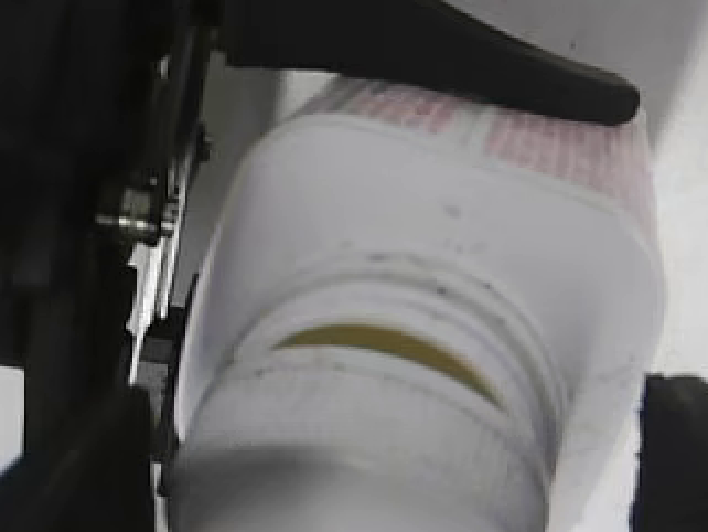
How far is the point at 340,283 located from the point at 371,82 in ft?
0.163

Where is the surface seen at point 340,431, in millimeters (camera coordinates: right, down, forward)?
(-1, 16, 107)

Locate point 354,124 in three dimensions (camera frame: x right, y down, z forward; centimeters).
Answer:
(0.0, -1.7, 13.0)

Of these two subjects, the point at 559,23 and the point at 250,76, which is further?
the point at 250,76

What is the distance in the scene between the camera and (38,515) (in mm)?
91

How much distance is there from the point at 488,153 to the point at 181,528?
57 mm

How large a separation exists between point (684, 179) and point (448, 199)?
105 mm

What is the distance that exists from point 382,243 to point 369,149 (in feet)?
0.041

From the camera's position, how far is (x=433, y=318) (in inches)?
4.40

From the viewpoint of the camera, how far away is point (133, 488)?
4.46 inches

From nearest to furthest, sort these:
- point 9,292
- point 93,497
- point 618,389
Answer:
point 93,497 < point 618,389 < point 9,292

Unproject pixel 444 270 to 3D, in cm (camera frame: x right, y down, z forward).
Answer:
(1.0, 0.0, 11.9)

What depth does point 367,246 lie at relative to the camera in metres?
0.123

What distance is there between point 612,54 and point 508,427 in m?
0.121

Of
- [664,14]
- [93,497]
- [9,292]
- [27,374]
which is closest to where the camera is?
[93,497]

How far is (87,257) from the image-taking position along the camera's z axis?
0.154 m

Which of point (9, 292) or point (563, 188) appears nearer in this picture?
point (563, 188)

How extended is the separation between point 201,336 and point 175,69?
0.154ft

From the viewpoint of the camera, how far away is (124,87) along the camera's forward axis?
155 millimetres

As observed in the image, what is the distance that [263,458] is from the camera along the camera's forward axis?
109 mm

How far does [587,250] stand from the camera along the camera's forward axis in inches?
4.92

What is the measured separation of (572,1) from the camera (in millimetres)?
206

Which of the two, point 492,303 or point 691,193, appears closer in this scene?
point 492,303
